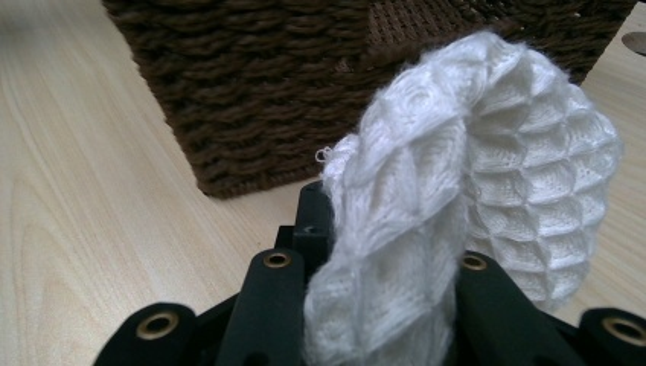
| depth gap the point at column 271, row 90 vs the point at column 457, row 229 (inches) | 3.3 |
| the point at column 556, row 147 depth (inches) | 3.3 |
| farther object (the point at column 67, row 166 | the point at column 534, row 185) | point at column 67, row 166 |
| the point at column 322, row 17 camera distance (inches) | 5.3 |
| lens-to-point at column 598, row 174 distance (inches) | 3.4 |
| the point at column 67, row 166–the point at column 598, row 174 distance (inches) | 10.2 |
